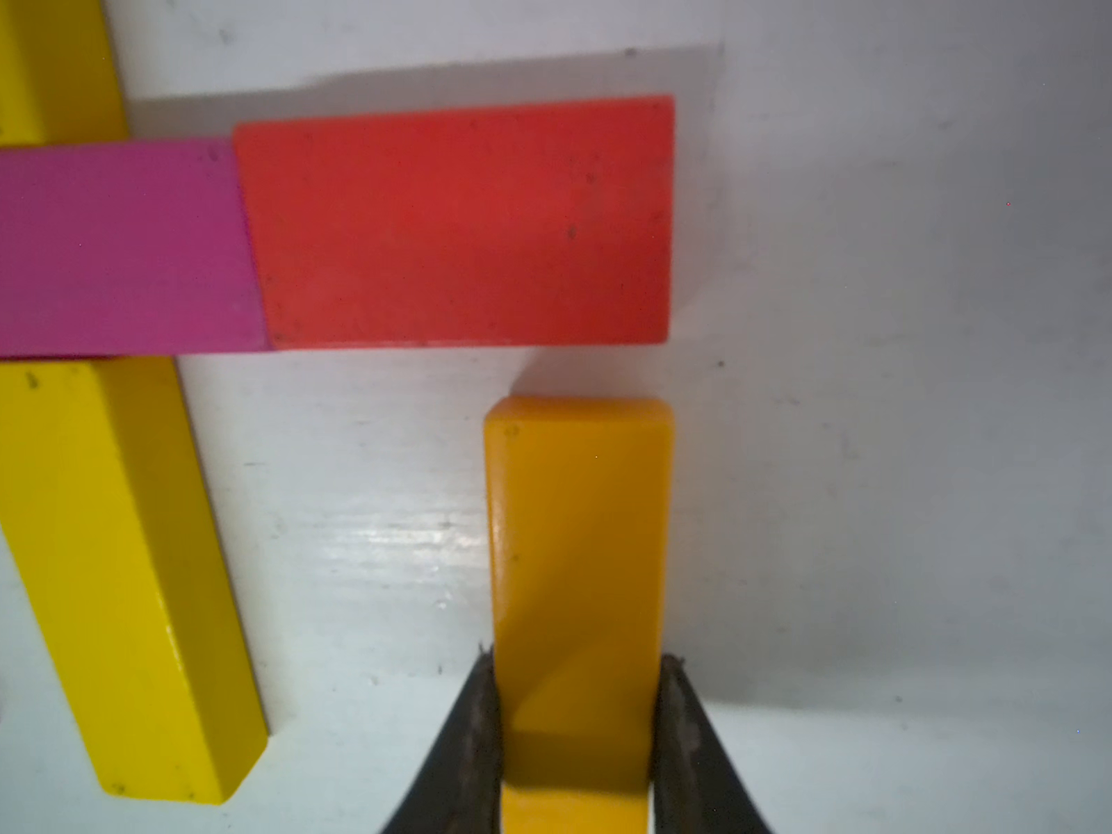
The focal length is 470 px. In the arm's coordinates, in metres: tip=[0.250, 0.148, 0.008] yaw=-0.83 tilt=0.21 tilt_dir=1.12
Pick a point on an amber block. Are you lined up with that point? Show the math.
Amber block: at (578, 519)
Going straight down, the gripper lands at: (593, 686)
Offset right in the picture ≈ -0.003 m
Offset up in the picture ≈ 0.040 m
Picture right, in the arm's axes = (cos(yaw), sin(yaw)) = (cos(-0.83), sin(-0.83)) = (0.675, -0.738)
Picture up, in the arm's axes = (-sin(yaw), cos(yaw)) = (0.738, 0.675)
Move = offset right · picture right + offset up · picture up = -0.003 · (0.675, -0.738) + 0.040 · (0.738, 0.675) = (0.027, 0.029) m
Goal = tip + move = (0.250, 0.148) + (0.027, 0.029) = (0.277, 0.177) m
Length of the move = √(0.027² + 0.029²) = 0.040 m
Lined up (within 0.02 m)? 0.040 ≥ 0.02, so no
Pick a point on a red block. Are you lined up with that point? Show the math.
Red block: at (457, 224)
Going straight down, the gripper lands at: (593, 686)
Offset right in the picture ≈ -0.020 m
Offset up in the picture ≈ 0.081 m
Picture right, in the arm's axes = (cos(yaw), sin(yaw)) = (cos(-0.83), sin(-0.83)) = (0.675, -0.738)
Picture up, in the arm's axes = (-sin(yaw), cos(yaw)) = (0.738, 0.675)
Move = offset right · picture right + offset up · picture up = -0.020 · (0.675, -0.738) + 0.081 · (0.738, 0.675) = (0.046, 0.069) m
Goal = tip + move = (0.250, 0.148) + (0.046, 0.069) = (0.296, 0.217) m
Length of the move = √(0.046² + 0.069²) = 0.083 m
Lined up (within 0.02 m)? 0.083 ≥ 0.02, so no
